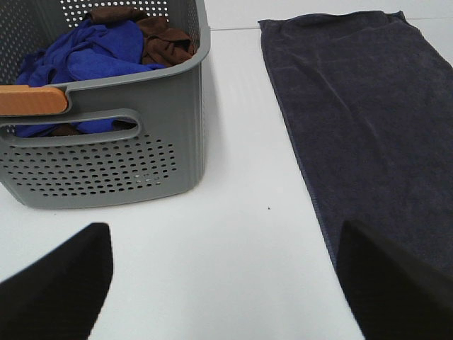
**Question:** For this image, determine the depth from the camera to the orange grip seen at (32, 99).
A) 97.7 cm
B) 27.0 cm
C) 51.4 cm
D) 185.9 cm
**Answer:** B)

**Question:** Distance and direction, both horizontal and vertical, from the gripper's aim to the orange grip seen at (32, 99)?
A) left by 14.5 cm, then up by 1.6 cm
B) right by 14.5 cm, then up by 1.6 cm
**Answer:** A)

